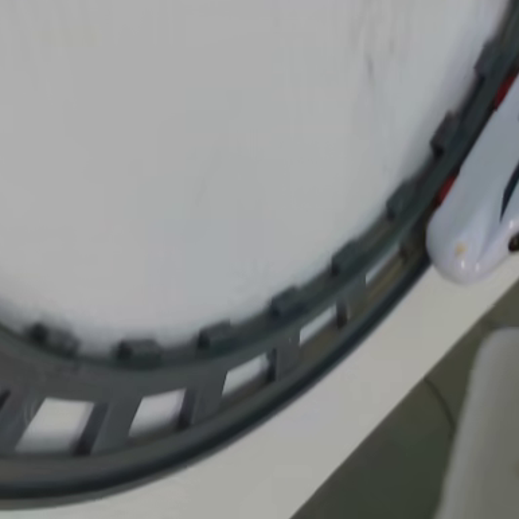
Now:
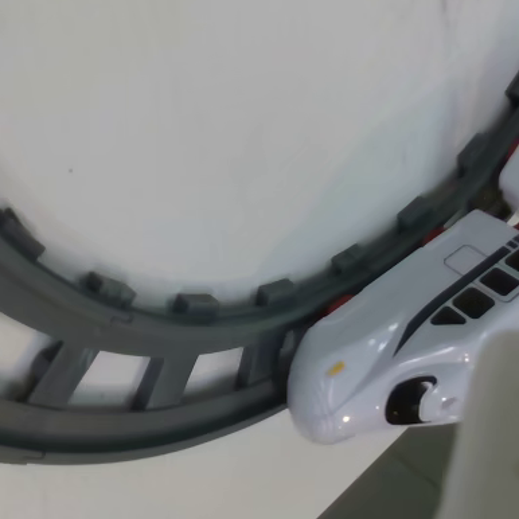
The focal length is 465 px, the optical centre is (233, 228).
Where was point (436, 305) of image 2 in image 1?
moved
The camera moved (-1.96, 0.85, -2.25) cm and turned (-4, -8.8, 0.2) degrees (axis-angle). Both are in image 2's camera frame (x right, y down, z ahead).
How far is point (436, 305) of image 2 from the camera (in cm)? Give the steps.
Same point in image 1: it moved, so can't triangulate
Depth ≈ 14.3 cm
